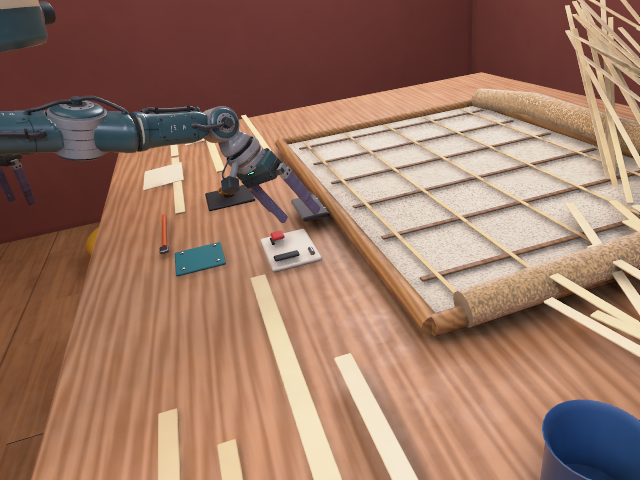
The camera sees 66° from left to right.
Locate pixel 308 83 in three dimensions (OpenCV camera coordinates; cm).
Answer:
(-7.4, -100.4, 316.7)

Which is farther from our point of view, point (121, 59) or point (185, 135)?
point (121, 59)

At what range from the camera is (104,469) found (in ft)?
1.93

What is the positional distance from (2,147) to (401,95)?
1.67 m

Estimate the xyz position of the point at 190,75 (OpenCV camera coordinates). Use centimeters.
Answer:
(-77.4, -98.3, 295.0)

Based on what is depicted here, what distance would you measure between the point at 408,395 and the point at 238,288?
0.40 m

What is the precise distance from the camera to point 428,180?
119.4cm

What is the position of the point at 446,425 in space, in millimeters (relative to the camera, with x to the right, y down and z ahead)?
(150, 219, 583)

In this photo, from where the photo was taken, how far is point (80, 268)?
262.9 centimetres

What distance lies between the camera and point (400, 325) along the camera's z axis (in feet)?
2.48

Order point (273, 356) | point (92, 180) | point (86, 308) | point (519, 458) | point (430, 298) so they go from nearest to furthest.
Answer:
point (519, 458) → point (273, 356) → point (430, 298) → point (86, 308) → point (92, 180)

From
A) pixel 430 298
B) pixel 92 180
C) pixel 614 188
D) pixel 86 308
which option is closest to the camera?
pixel 430 298

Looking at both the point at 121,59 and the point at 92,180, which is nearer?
the point at 121,59

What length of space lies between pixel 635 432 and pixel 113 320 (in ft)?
2.53

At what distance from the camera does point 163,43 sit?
2.84 m

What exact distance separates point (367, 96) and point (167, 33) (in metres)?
1.39

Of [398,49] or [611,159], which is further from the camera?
[398,49]

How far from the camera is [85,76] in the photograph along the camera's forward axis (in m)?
2.80

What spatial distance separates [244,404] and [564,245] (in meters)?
0.60

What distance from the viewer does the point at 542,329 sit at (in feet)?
2.32

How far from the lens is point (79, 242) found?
292.5 cm

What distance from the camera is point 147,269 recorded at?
1.01 meters

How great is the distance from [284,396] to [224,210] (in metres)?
0.67
